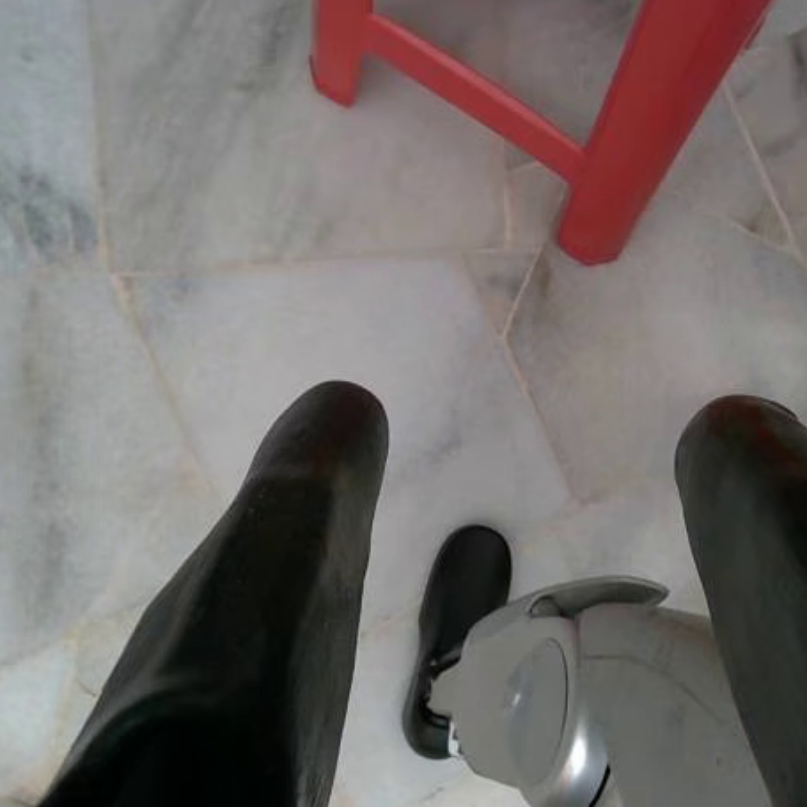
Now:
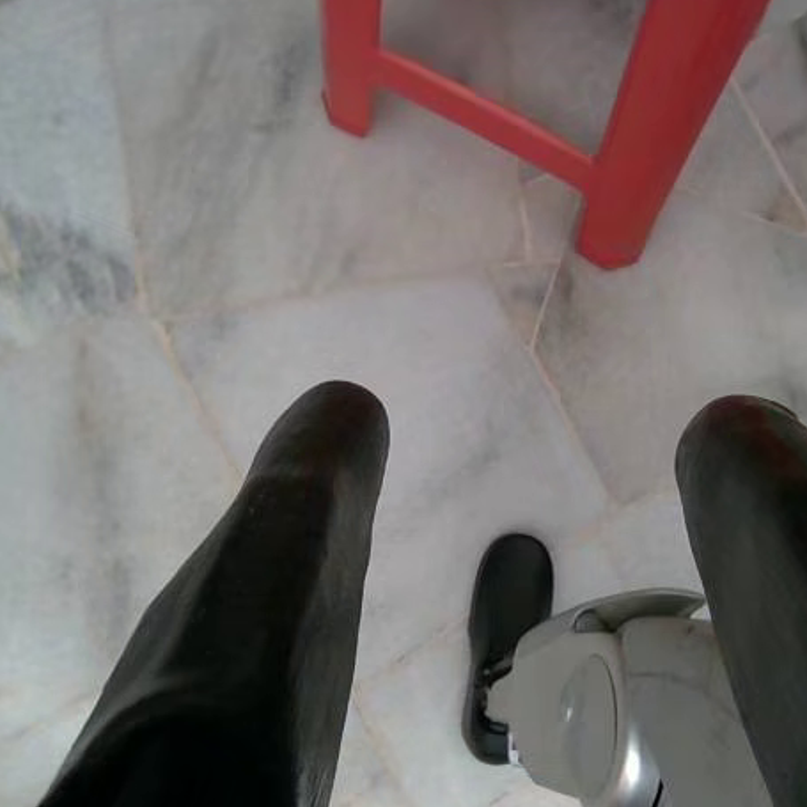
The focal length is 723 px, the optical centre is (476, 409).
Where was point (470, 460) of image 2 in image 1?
[432, 446]
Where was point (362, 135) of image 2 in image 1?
[348, 104]
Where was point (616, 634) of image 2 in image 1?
[573, 619]
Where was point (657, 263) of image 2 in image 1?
[636, 263]
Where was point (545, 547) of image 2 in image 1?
[505, 541]
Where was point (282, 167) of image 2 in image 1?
[262, 129]
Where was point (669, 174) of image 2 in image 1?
[658, 170]
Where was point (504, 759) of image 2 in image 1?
[444, 753]
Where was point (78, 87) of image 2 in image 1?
[51, 24]
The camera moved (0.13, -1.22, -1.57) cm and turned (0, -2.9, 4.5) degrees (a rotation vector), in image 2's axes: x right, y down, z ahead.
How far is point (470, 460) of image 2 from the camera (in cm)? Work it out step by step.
In image 1: (432, 446)
Lens distortion: small
With the camera's turn undone = (432, 446) rotated by (0, 2.9, -4.5) degrees = (472, 448)
Disparity in y = 448 - 460 = -12 px
Pixels from centre = 448 - 409 = 39 px
Depth = (focal length * move down - pixels from centre * move ahead) / disparity = (723 * (-1.22) - 39 * (-1.57)) / (-12) = (-882.06 - (-61.23)) / (-12) = -820.83 / (-12) = 68.4 cm
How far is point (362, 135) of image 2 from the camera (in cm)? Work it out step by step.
In image 1: (348, 104)
Lens distortion: small
With the camera's turn undone = (348, 104) rotated by (0, 2.9, -4.5) degrees = (362, 116)
Disparity in y = 116 - 135 = -19 px
Pixels from centre = 116 - 409 = -293 px
Depth = (focal length * move down - pixels from centre * move ahead) / disparity = (723 * (-1.22) - (-293) * (-1.57)) / (-19) = (-882.06 - 460.01) / (-19) = -1342.07 / (-19) = 70.6 cm
